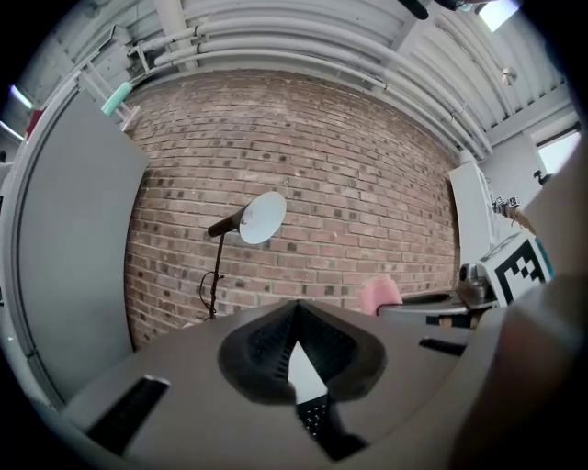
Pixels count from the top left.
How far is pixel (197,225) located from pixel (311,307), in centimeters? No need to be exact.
62 centimeters.
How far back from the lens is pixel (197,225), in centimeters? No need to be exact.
53 centimeters.
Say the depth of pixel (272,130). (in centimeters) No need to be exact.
63 centimeters.
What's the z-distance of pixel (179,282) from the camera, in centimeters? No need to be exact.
48 centimeters.
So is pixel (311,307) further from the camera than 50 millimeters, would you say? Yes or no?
Yes.
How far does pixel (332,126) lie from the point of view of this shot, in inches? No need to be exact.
27 inches.
